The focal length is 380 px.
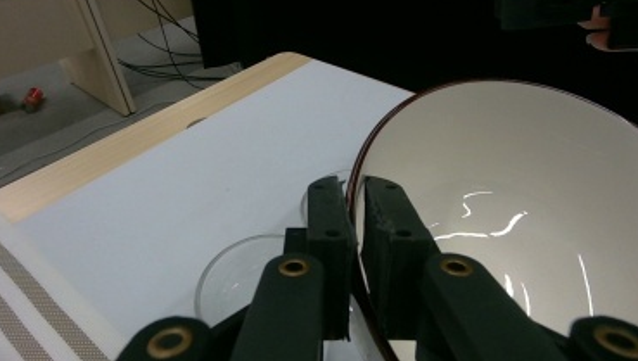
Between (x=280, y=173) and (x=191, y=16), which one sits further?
(x=191, y=16)

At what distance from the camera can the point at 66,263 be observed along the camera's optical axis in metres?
0.31

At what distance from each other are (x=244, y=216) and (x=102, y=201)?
143mm

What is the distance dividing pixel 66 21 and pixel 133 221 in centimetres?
144.3

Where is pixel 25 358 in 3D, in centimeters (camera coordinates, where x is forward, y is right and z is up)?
(25.3, -20.0, -12.1)

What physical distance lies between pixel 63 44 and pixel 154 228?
1.47 m

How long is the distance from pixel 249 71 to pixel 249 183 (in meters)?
0.30

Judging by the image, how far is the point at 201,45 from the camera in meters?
1.61

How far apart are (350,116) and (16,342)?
0.38m

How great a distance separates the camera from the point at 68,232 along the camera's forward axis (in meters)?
0.34

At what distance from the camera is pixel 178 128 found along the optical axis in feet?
1.61

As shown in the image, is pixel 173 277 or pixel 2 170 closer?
pixel 173 277

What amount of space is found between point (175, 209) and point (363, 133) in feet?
0.74

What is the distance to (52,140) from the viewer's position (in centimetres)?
159.3

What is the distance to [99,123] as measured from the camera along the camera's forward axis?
5.542 feet

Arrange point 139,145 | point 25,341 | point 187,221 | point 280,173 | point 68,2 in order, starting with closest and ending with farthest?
point 25,341 → point 187,221 → point 280,173 → point 139,145 → point 68,2

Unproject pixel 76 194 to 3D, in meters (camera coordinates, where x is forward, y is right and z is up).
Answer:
(0.371, -0.241, -0.014)

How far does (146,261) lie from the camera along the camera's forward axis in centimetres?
31.1

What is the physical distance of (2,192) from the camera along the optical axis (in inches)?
15.90

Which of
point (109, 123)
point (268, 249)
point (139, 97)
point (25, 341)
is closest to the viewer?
point (268, 249)

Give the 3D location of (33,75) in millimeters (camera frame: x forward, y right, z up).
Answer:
(2038, -1559, 577)

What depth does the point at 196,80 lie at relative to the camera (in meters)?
1.95

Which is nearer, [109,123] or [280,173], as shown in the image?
[280,173]
